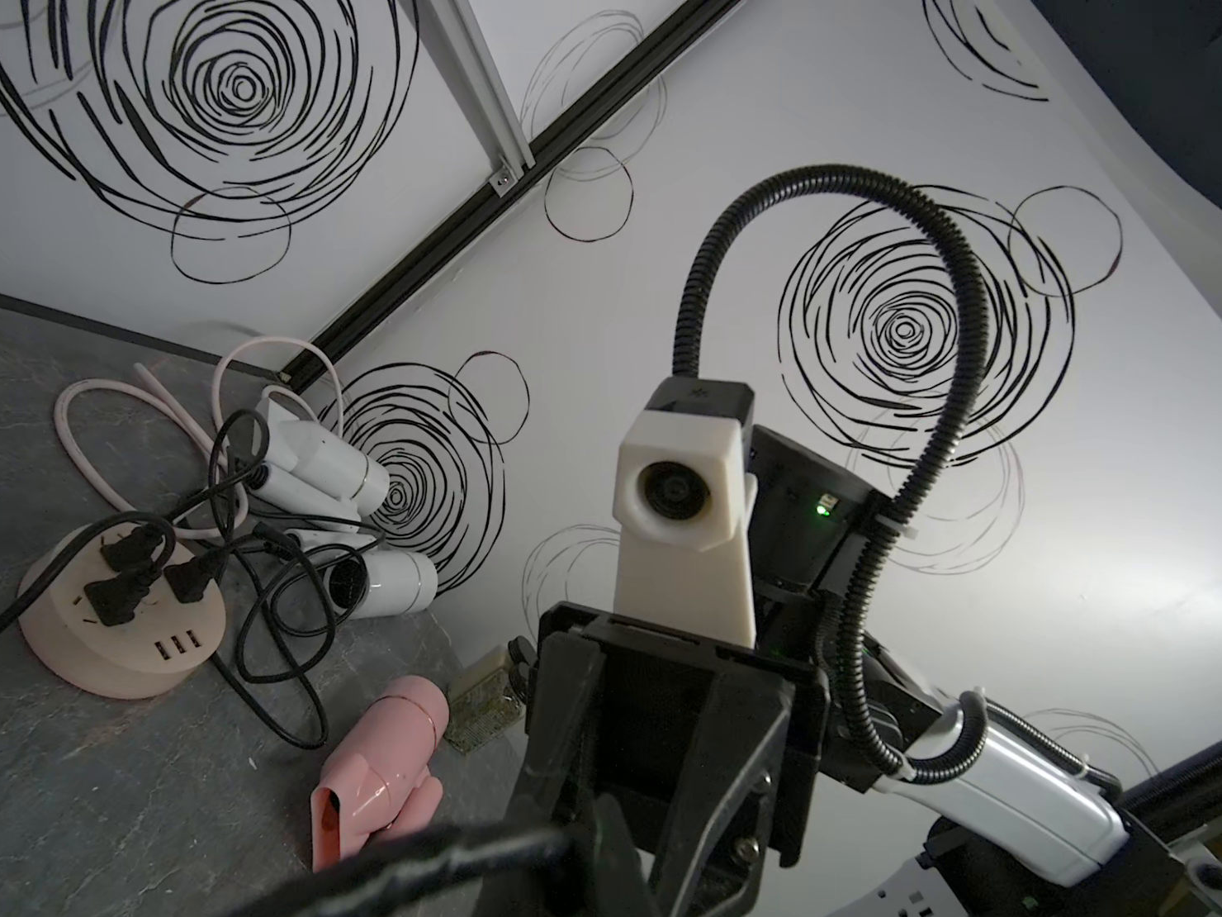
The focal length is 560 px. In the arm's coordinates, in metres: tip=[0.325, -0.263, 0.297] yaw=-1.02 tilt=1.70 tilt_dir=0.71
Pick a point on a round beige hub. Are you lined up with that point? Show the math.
Round beige hub: pixel (117, 657)
Spot straight below the gripper: below the picture
Offset right in the picture: about -0.087 m
Offset up in the picture: about 0.210 m
Picture right, in the arm's axes = (cos(yaw), sin(yaw)) = (cos(-1.02), sin(-1.02)) = (0.523, -0.852)
Picture up, in the arm's axes = (-sin(yaw), cos(yaw)) = (0.852, 0.523)
Move = offset right * picture right + offset up * picture up = -0.087 * (0.523, -0.852) + 0.210 * (0.852, 0.523) = (0.133, 0.184) m
Goal = tip + move = (0.325, -0.263) + (0.133, 0.184) = (0.458, -0.079) m
Distance to move = sqrt(0.133^2 + 0.184^2) = 0.227 m
Lined up (within 0.02 m)? 0.227 >= 0.02, so no
